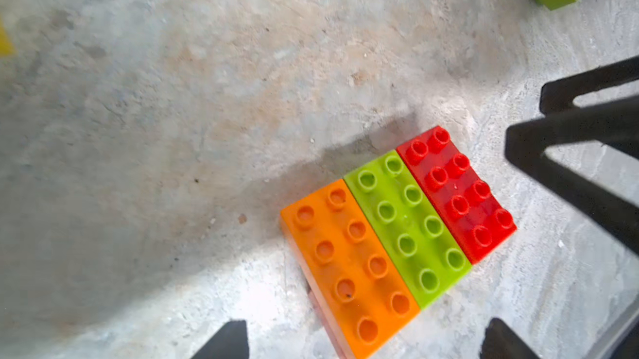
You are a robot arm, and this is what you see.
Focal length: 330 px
The orange brick located at [369, 306] — how wide is it in reality? Answer in meters. Just the number. -> 0.033
Hey, how wide's the green brick located at [421, 247]? Answer in meters. Just the number. -> 0.028
Depth of the green brick located at [421, 247] from the viewer? Answer in meters. Just the number. -> 0.142
